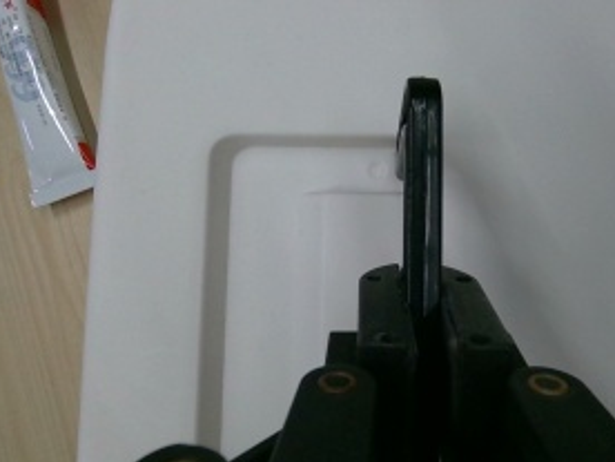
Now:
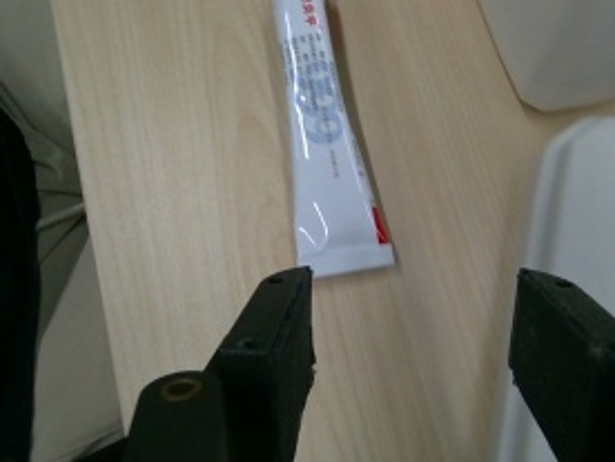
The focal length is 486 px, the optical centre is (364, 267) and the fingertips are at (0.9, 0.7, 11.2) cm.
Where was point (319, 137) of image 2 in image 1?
[27, 96]
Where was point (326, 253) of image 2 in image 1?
[51, 185]
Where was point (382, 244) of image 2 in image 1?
[91, 170]
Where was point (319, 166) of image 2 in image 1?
[32, 118]
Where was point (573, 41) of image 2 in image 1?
out of view
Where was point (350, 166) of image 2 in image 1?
[51, 114]
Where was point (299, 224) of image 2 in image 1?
[29, 168]
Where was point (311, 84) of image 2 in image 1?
[15, 56]
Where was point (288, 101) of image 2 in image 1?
[2, 71]
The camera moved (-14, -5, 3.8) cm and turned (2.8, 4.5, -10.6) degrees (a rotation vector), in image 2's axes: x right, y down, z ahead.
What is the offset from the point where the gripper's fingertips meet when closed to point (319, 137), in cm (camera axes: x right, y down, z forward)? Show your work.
Match in image 1: (27, 96)
Lens distortion: small
With the camera's turn undone = (27, 96) rotated by (-2.8, -4.5, 10.6) degrees = (12, 49)
Shift in x = 12 - 319 = -307 px
Pixels from centre = 12 - 364 = -352 px
Depth = (focal length · move right - pixels from centre · move ahead) / shift = (486 · (-14) - (-352) · 3.8) / (-307) = (-6804 - (-1337.6)) / (-307) = -5466.4 / (-307) = 17.8 cm
Right of the camera = (x - centre x) · depth / focal length = (319 - 364) · 17.8 / 486 = -1.6 cm
Down from the camera = (y - centre y) · depth / focal length = (137 - 267) · 17.8 / 486 = -4.8 cm
Offset = (right, down, depth) - fingertips = (-1.6, -4.8, 17.8) - (0.9, 0.7, 11.2) = (-2.5, -5.5, 6.6) cm
If I closed now, would that point be between the fingertips? no
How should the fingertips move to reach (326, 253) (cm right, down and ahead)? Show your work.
Match in image 1: (51, 185)
Lens distortion: small
With the camera's turn undone = (51, 185) rotated by (-2.8, -4.5, 10.6) degrees = (18, 143)
Shift in x = 18 - 326 = -308 px
Pixels from centre = 18 - 364 = -346 px
Depth = (focal length · move right - pixels from centre · move ahead) / shift = (486 · (-14) - (-346) · 3.8) / (-308) = (-6804 - (-1314.8)) / (-308) = -5489.2 / (-308) = 17.8 cm
Right of the camera = (x - centre x) · depth / focal length = (326 - 364) · 17.8 / 486 = -1.4 cm
Down from the camera = (y - centre y) · depth / focal length = (253 - 267) · 17.8 / 486 = -0.5 cm
Offset = (right, down, depth) - fingertips = (-1.4, -0.5, 17.8) - (0.9, 0.7, 11.2) = (-2.3, -1.2, 6.6) cm
If I closed now, would that point be between the fingertips? no
